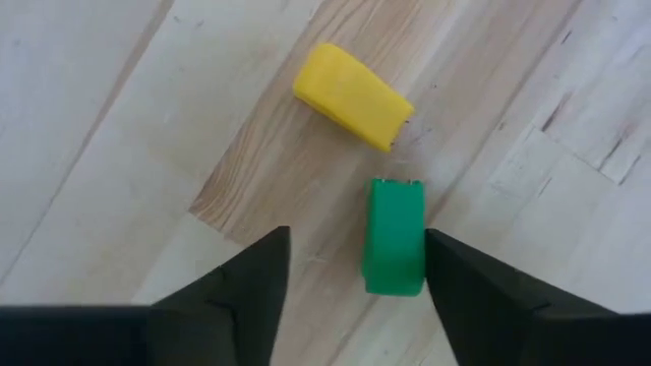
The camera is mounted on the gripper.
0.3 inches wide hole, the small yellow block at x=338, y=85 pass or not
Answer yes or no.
No.
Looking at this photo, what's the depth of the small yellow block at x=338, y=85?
Roughly 10.1 centimeters.
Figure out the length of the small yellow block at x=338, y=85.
Roughly 3.6 centimeters.
